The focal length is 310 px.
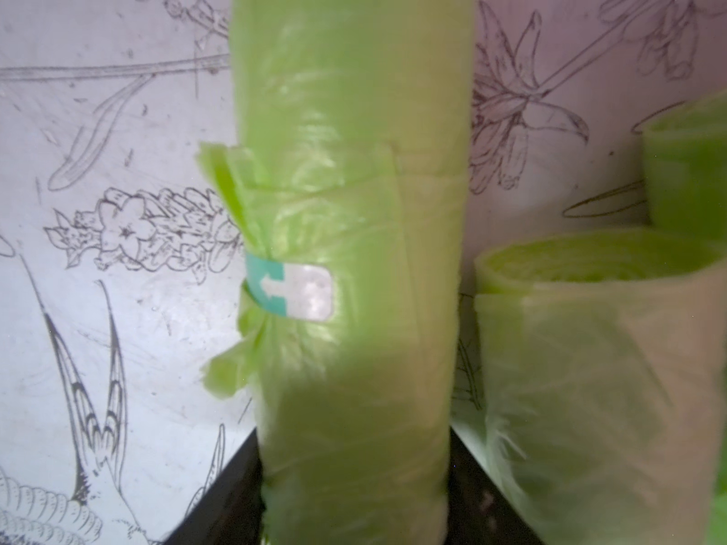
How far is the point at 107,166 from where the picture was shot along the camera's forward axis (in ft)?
0.298

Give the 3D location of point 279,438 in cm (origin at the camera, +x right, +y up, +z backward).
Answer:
(-1.8, -3.3, -6.5)

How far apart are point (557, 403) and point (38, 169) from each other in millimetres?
154

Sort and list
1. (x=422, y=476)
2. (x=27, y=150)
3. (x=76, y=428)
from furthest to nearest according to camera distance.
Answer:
(x=76, y=428)
(x=27, y=150)
(x=422, y=476)

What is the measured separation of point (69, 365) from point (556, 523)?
154mm

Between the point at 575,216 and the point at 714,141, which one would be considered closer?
the point at 714,141

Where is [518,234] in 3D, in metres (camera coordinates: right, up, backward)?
(0.051, 0.012, -0.103)

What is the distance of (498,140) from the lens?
96 millimetres

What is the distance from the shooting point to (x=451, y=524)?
0.078m

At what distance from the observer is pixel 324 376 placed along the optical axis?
0.060m

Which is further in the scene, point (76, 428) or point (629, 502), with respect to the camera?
point (76, 428)

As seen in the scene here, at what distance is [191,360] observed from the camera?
107 mm

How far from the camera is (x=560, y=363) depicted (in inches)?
2.57

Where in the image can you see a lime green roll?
[346,188]

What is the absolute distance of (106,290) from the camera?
0.327ft

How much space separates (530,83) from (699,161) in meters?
0.044

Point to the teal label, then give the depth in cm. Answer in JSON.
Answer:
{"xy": [289, 295], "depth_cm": 5.8}

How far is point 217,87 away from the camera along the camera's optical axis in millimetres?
88
